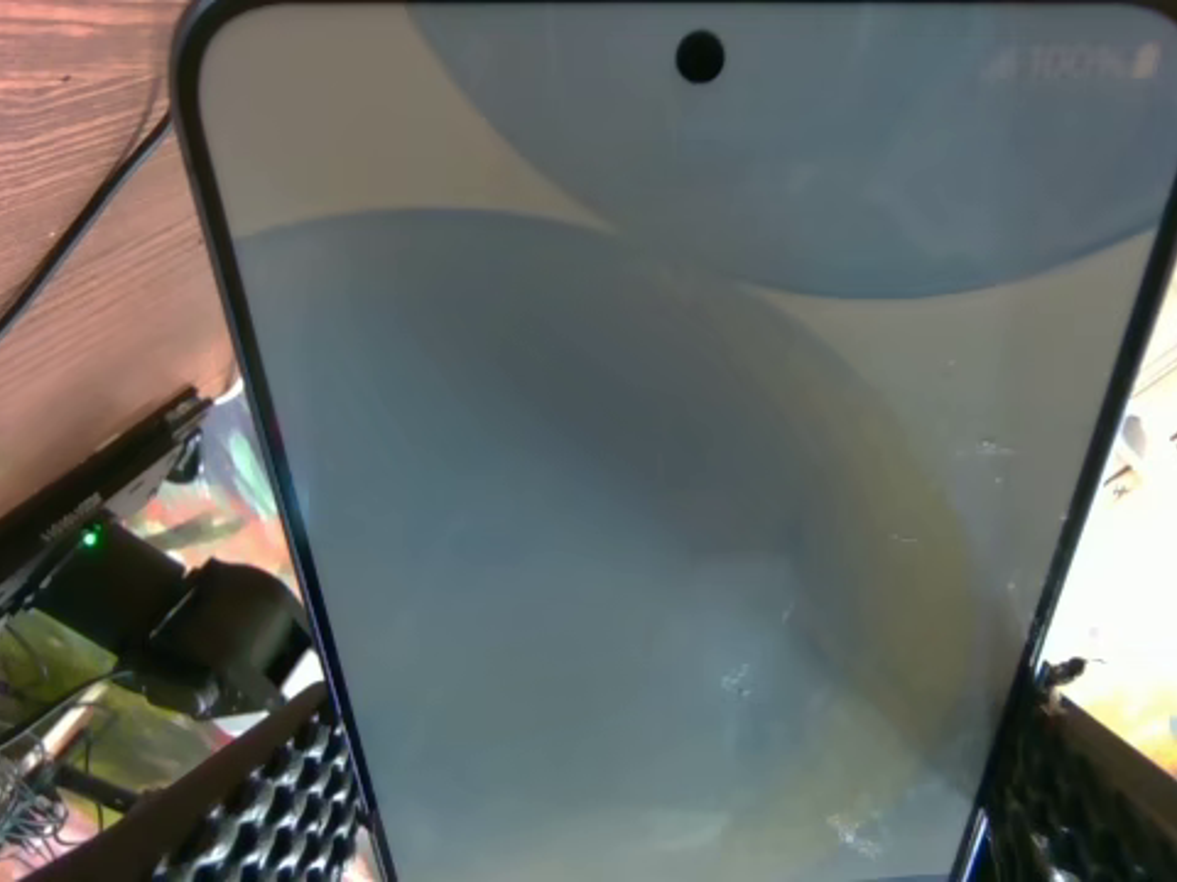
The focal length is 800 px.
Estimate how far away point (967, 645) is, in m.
0.08
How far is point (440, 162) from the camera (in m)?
0.06
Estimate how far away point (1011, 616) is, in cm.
7.8
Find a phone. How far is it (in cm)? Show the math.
Position in the image: (695, 270)
Opposite edges: (263, 441), (1107, 441)
Apparent span = 1107 - 263 = 844 px
Actual span ≈ 7.5 cm
Distance from the camera = focal length * actual span / apparent span = 800 * 7.5 / 844 = 7.1 cm
